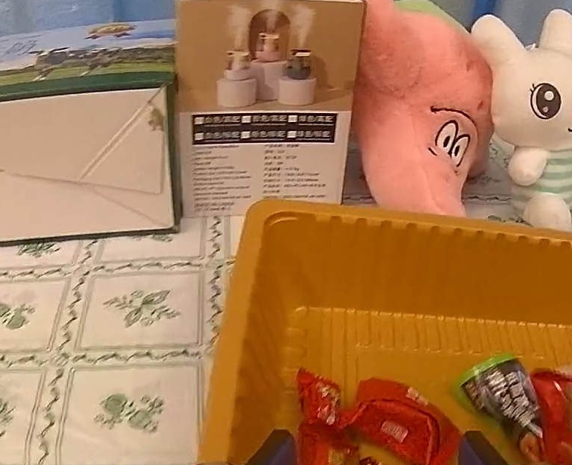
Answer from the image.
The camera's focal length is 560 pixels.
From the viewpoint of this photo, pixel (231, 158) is 424mm away.
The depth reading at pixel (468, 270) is 337mm.
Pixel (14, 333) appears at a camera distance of 336mm.
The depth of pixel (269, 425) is 266mm.
